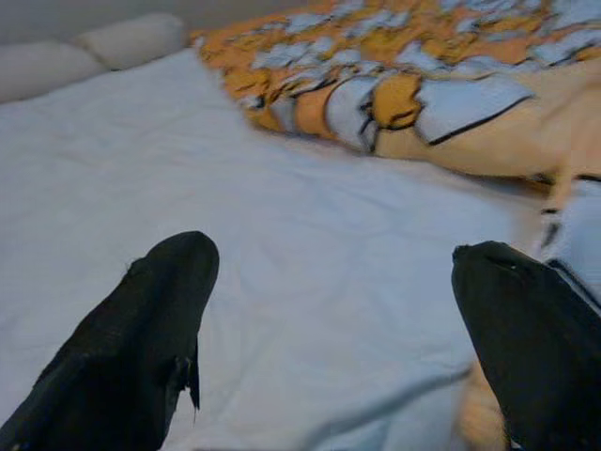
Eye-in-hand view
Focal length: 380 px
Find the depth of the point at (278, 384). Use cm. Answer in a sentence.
Along the camera's viewing axis, the point at (278, 384) is 25.6 cm out.

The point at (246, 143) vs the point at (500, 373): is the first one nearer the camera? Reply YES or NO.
NO.

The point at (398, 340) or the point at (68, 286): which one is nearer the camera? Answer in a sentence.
Comparing how far the point at (398, 340) and the point at (68, 286) are from the camera, the nearer is the point at (398, 340).

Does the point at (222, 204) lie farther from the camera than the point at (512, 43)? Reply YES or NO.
NO.

